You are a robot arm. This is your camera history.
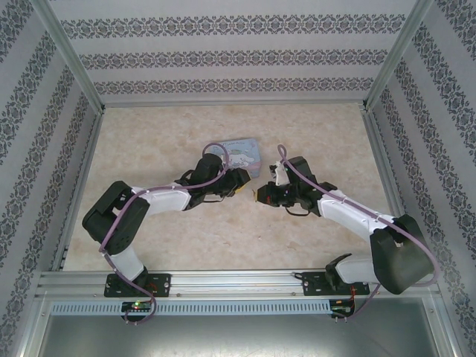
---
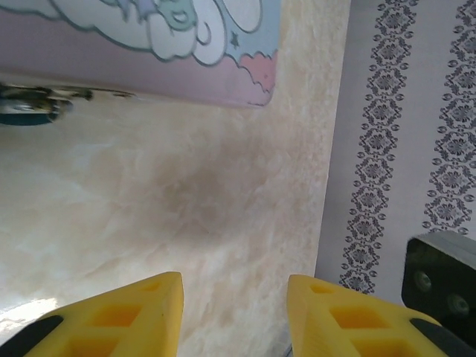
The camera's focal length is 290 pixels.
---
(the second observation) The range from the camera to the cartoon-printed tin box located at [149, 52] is seven centimetres.
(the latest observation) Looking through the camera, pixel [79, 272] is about fifteen centimetres away.
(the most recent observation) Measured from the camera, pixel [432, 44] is fifty-four centimetres away.
